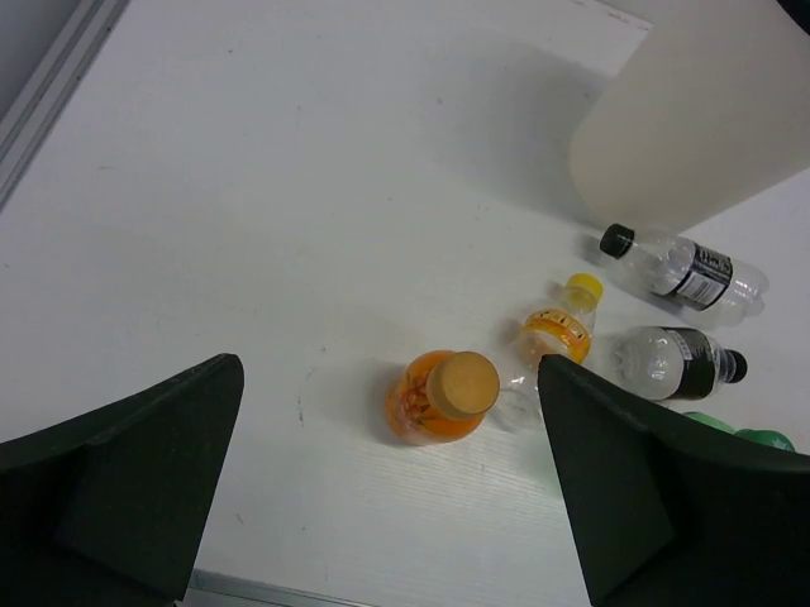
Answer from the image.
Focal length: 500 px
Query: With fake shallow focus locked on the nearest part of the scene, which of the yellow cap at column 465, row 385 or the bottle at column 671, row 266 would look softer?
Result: The bottle
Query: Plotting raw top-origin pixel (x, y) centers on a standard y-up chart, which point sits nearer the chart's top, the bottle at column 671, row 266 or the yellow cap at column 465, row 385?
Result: The yellow cap
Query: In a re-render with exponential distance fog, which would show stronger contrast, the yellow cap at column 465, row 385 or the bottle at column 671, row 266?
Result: The yellow cap
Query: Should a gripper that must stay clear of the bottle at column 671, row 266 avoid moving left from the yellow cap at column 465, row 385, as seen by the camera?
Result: No
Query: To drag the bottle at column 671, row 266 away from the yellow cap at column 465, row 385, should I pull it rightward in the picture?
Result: Yes
